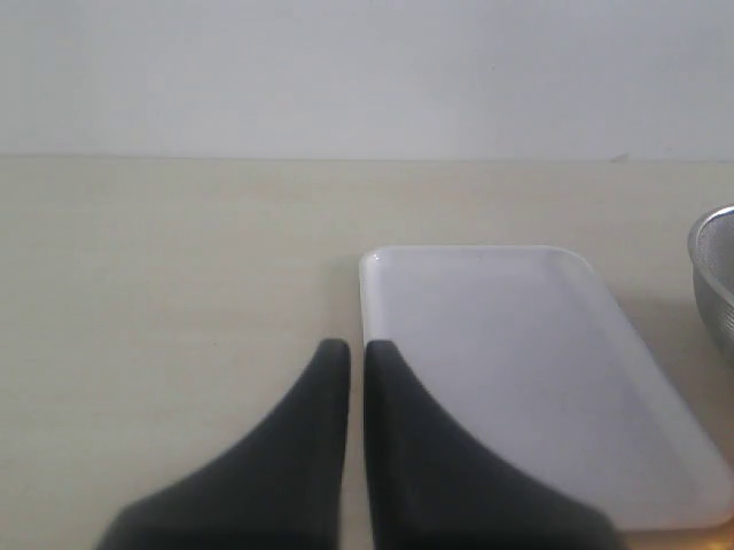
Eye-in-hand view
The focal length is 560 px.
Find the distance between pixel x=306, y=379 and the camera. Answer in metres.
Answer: 0.094 metres
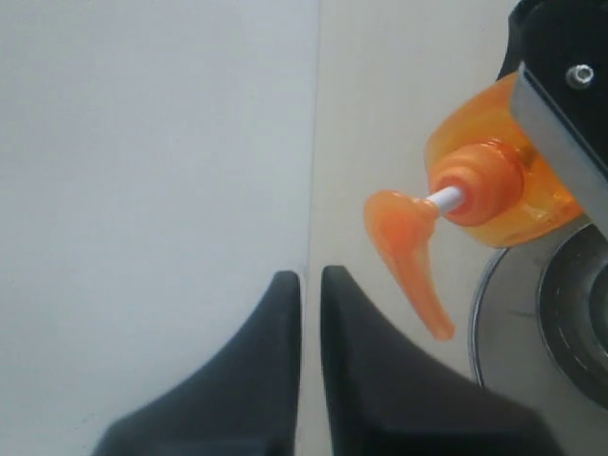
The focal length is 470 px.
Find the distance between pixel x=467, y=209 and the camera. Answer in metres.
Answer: 0.188 metres
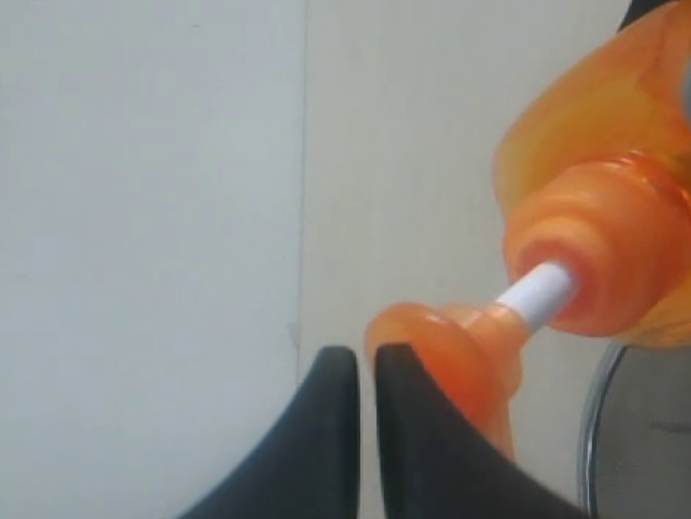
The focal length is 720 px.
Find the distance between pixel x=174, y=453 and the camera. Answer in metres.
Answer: 0.404 metres
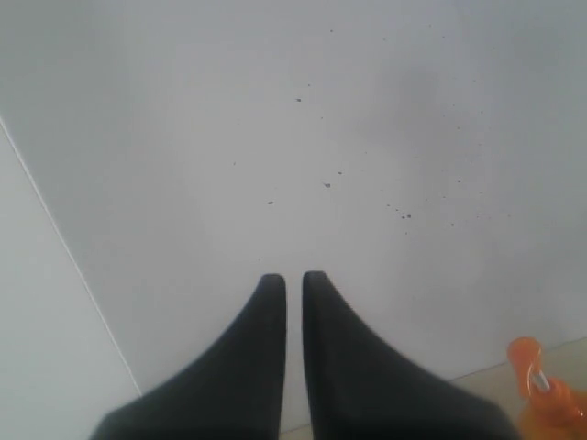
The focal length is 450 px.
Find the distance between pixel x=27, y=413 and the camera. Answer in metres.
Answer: 0.684 metres
